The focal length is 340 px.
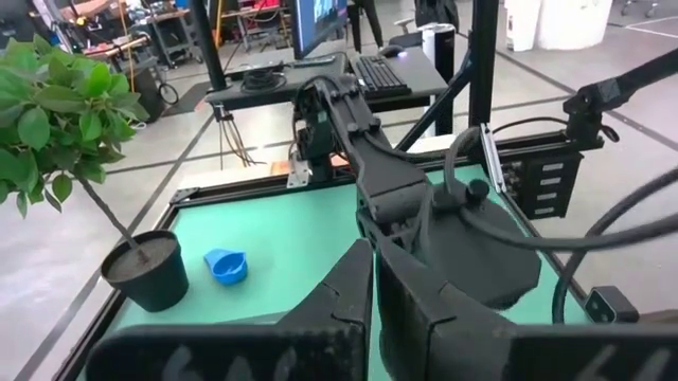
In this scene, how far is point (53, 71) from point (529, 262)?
18.83 inches

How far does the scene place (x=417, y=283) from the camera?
0.074 metres

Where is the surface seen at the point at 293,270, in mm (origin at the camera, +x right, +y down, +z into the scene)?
(-86, 136, 613)

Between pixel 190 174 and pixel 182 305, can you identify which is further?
pixel 190 174

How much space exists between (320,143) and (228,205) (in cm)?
27.8

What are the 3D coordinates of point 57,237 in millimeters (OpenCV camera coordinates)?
(-2173, 333, 2594)

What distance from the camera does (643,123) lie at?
2.495 meters

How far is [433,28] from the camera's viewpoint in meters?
1.964

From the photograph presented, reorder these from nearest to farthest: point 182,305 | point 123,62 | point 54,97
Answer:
point 54,97, point 182,305, point 123,62

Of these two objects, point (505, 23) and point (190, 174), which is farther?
point (505, 23)

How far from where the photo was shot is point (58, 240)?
2550mm

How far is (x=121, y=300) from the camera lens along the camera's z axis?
2.005 feet

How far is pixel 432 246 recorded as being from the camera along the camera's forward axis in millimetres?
190

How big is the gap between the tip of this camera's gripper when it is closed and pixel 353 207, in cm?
63.3

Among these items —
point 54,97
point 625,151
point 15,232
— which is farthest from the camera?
point 15,232

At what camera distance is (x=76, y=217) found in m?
2.795

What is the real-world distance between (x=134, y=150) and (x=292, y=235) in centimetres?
390.5

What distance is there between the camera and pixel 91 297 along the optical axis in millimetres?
1989

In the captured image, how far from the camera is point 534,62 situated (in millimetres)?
4035

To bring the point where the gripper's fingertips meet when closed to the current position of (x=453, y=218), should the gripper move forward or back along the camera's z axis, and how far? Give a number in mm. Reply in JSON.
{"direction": "forward", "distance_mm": 92}

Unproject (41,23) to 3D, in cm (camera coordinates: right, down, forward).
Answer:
(-348.8, -198.0, 395.3)

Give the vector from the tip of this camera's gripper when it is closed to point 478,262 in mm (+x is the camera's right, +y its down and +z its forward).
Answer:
(64, 19, 77)

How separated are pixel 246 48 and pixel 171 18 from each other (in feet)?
3.850

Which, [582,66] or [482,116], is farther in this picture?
[582,66]

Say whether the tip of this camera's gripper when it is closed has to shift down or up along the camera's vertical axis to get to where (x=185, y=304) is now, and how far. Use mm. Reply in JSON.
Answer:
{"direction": "down", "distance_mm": 170}

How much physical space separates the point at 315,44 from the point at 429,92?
41.3 cm

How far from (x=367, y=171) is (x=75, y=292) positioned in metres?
2.458
